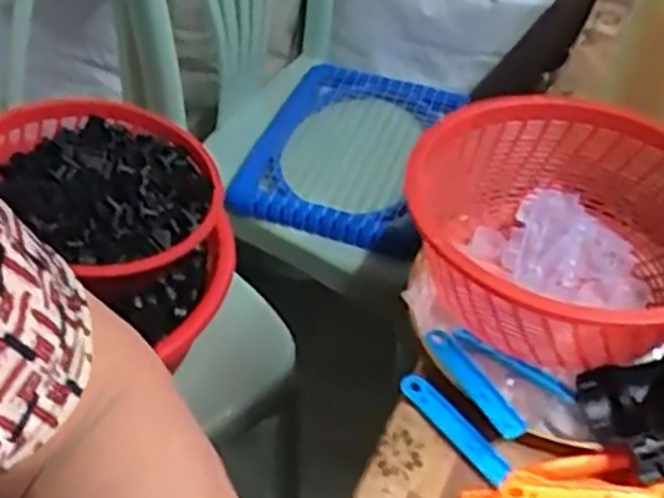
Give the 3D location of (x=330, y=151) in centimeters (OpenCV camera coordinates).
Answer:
(-0.2, -13.5, 115.3)

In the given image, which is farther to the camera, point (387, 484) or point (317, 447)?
point (317, 447)

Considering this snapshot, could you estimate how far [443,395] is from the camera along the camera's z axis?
0.448 metres

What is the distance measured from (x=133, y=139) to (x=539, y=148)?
15.66 inches

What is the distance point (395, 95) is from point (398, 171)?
104 mm

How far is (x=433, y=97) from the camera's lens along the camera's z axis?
3.665 ft

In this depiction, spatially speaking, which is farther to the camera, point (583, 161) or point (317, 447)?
point (317, 447)

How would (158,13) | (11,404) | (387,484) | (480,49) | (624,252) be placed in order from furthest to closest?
(480,49)
(158,13)
(624,252)
(387,484)
(11,404)

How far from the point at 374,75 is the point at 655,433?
31.35 inches

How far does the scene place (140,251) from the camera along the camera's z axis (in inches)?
27.96

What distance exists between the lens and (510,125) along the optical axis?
517 mm

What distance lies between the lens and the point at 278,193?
3.256ft

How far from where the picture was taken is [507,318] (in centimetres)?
42.9

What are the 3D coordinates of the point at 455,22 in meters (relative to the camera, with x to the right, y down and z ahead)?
(0.165, -0.301, 1.120)

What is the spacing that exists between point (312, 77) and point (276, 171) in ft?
0.680

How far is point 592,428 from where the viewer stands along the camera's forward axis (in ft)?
1.426

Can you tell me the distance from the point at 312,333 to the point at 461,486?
2.055 ft

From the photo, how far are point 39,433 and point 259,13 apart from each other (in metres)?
0.844

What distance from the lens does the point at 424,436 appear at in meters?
0.434

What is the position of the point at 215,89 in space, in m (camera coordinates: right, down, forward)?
(-0.151, -0.208, 1.085)

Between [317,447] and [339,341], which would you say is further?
[317,447]

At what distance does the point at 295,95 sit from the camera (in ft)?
3.832

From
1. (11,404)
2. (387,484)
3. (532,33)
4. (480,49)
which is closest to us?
(11,404)
